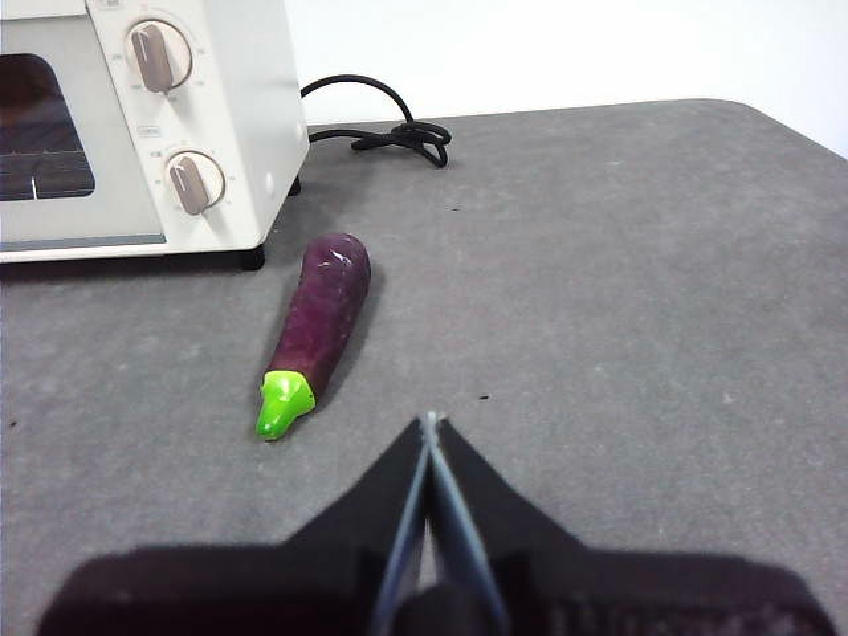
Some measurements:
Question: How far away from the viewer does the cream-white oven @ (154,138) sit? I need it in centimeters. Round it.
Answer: 36 cm

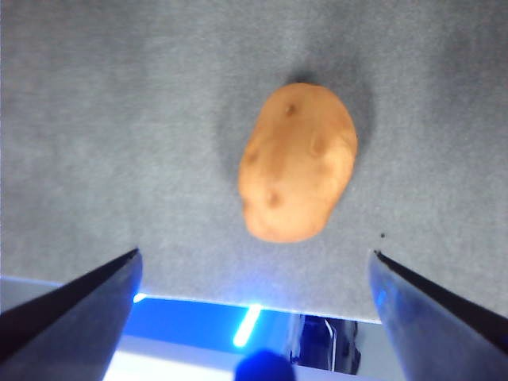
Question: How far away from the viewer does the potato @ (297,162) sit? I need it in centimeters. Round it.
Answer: 18 cm

